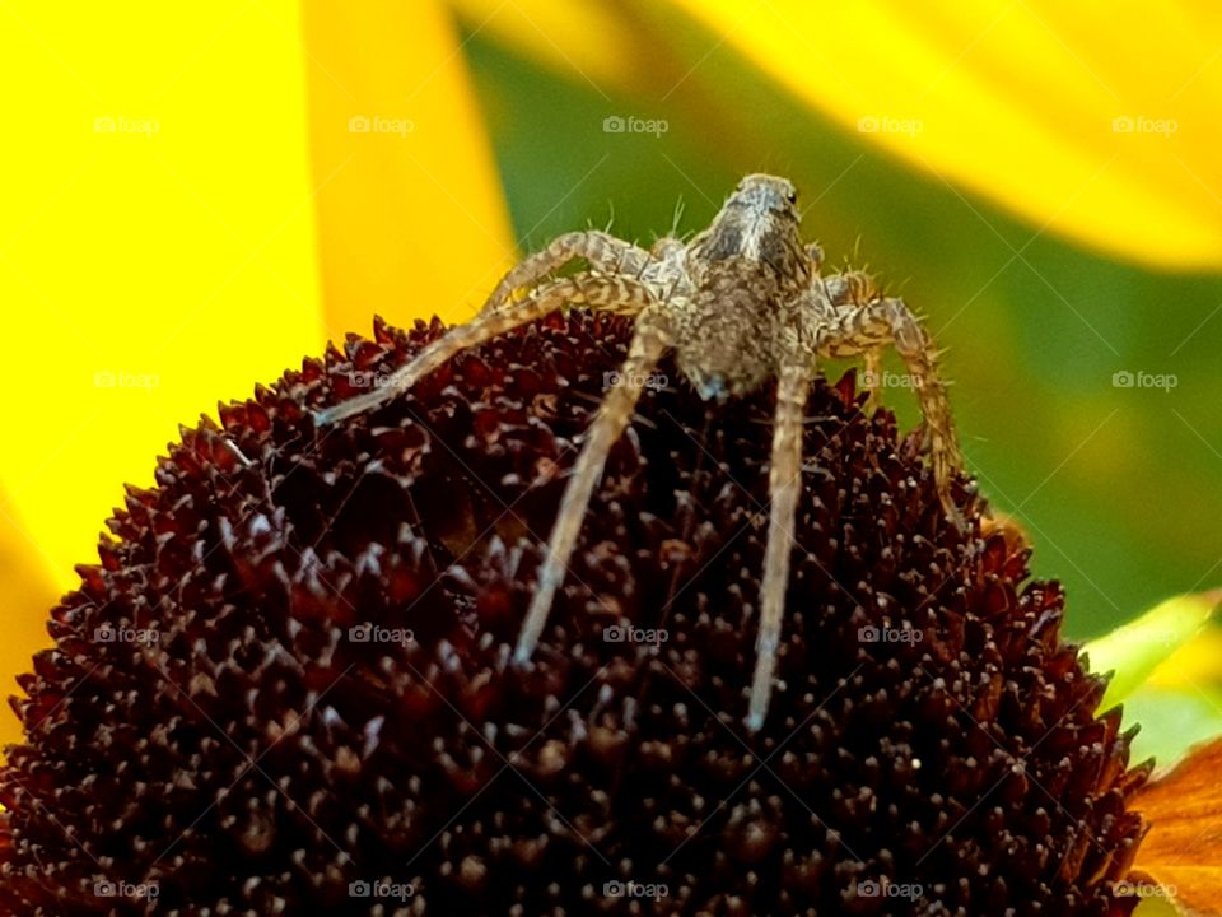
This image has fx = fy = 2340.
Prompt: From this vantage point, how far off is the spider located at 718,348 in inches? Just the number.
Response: 1.7

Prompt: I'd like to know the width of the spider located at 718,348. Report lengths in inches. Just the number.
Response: 0.5

